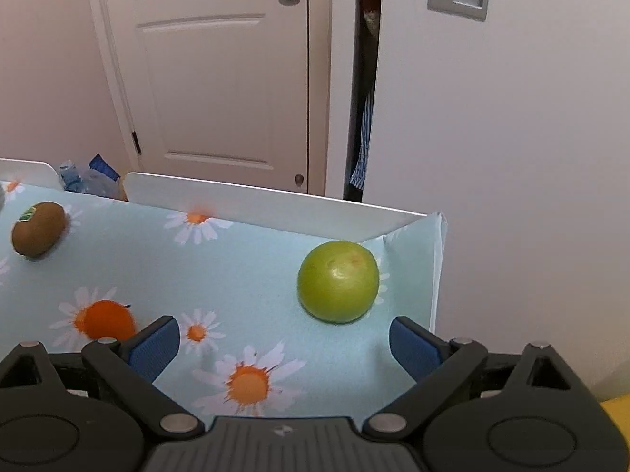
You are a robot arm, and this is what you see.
From the viewpoint of someone facing the lens, which side is the kiwi at (40, 226) on when compared to the green round fruit at (339, 277), left or right?
right
In the camera view, does sliding the kiwi at (40, 226) away from the green round fruit at (339, 277) mean moving it left or right?
left
